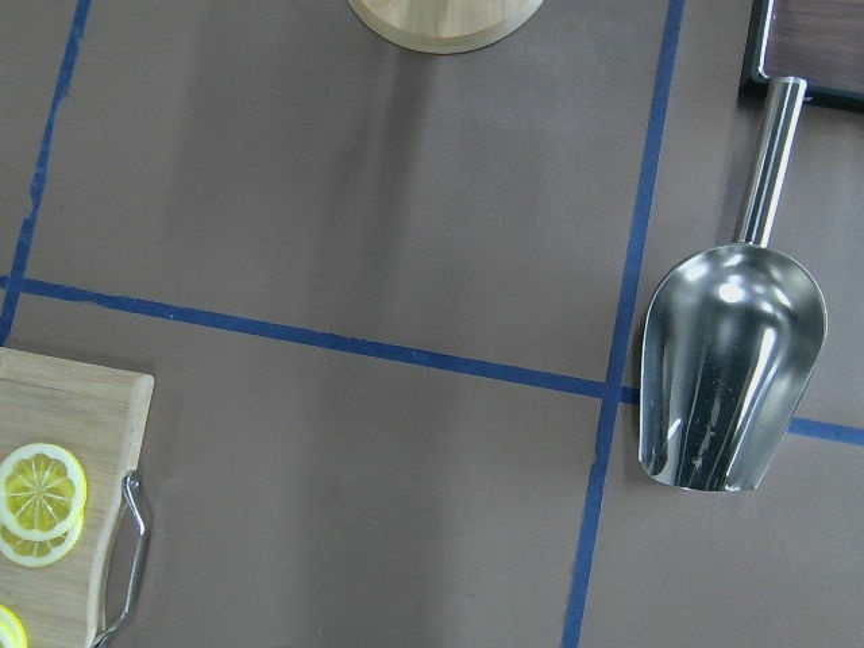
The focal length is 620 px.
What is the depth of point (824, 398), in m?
0.382
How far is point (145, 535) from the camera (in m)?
0.398
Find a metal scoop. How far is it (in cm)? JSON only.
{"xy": [736, 316], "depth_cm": 34.6}
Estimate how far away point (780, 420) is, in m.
0.352
